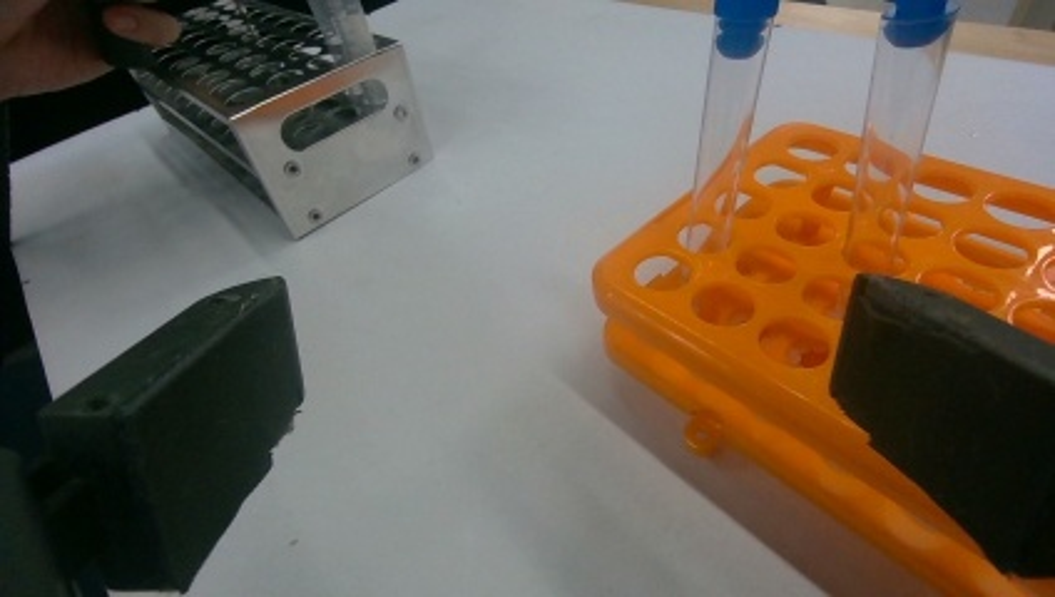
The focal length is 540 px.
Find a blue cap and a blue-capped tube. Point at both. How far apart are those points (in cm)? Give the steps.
Blue cap: pixel (737, 26), depth ≈ 13.6 cm
Blue-capped tube: pixel (914, 36), depth ≈ 12.2 cm
Difference across the image ≈ 3.6 cm
Depth difference = 13.6 - 12.2 = 1.4 cm
Straight-line distance = √(difference across the image² + depth difference²) = √(3.6² + 1.4²) = 3.9 cm
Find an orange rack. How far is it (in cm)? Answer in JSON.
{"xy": [722, 327], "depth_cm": 15.3}
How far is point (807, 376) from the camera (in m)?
0.137
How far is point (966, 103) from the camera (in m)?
0.293
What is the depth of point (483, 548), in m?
0.169
